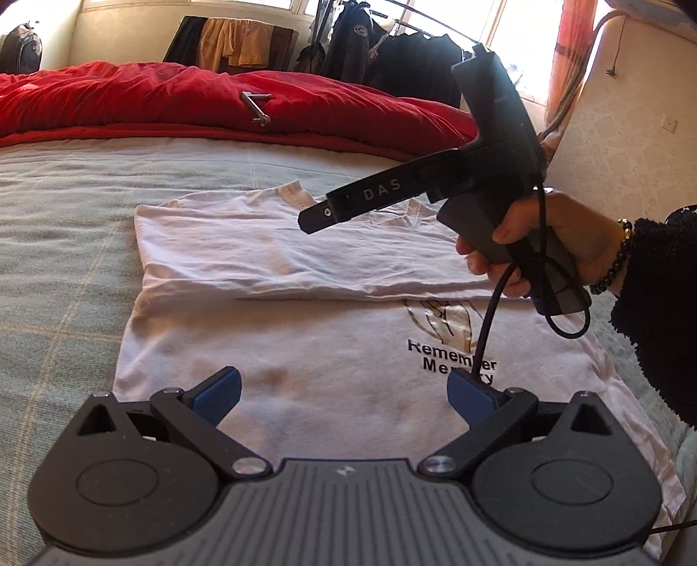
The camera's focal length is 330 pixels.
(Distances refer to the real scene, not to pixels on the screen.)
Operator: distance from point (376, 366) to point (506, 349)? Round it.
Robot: 13 cm.
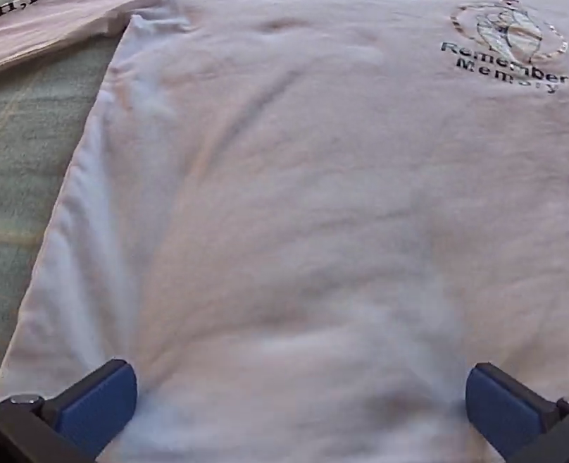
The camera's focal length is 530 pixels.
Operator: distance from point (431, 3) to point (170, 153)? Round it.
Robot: 22 cm.
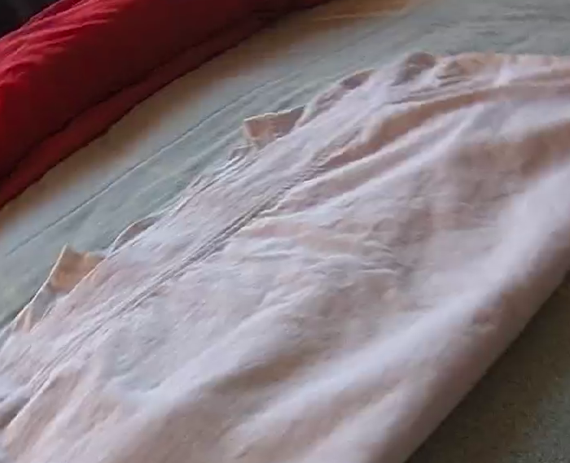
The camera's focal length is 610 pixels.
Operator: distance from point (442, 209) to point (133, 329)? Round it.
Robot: 17 cm.
